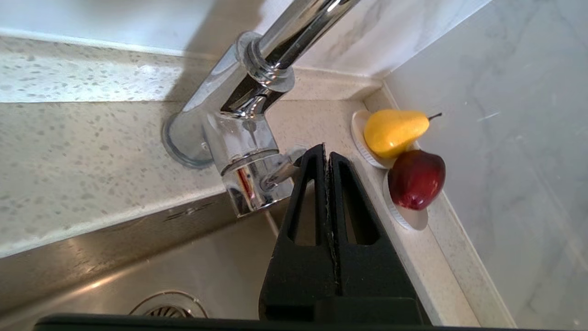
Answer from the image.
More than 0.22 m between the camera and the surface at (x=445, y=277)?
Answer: yes
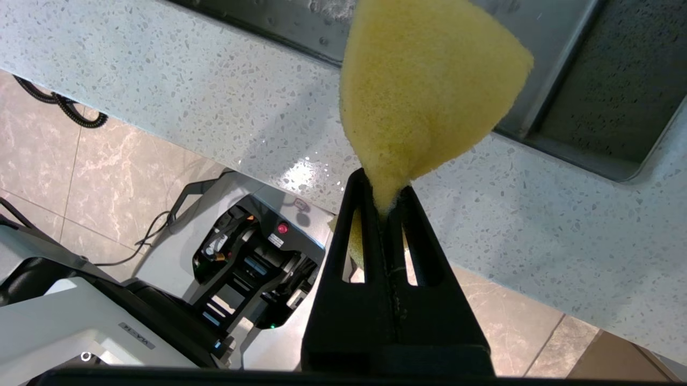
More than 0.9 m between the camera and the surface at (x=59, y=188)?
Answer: yes
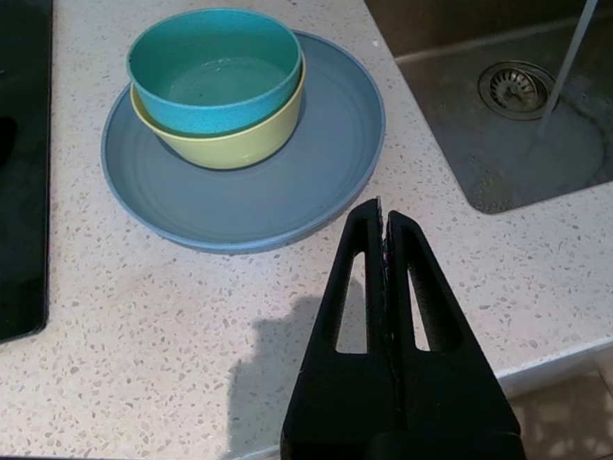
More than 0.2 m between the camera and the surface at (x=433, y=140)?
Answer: yes
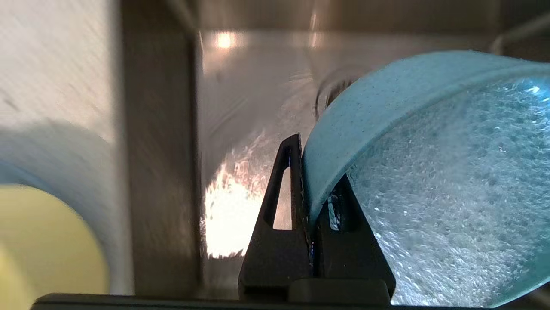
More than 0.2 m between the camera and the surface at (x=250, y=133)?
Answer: yes
